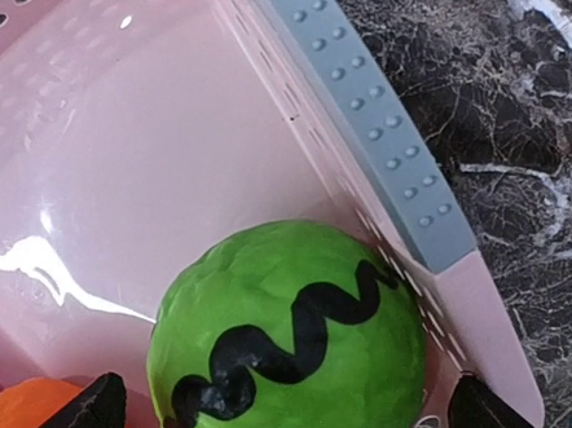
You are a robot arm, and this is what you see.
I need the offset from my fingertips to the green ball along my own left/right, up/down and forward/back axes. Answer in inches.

0.0 inches to the left, then 0.6 inches up, then 0.0 inches forward

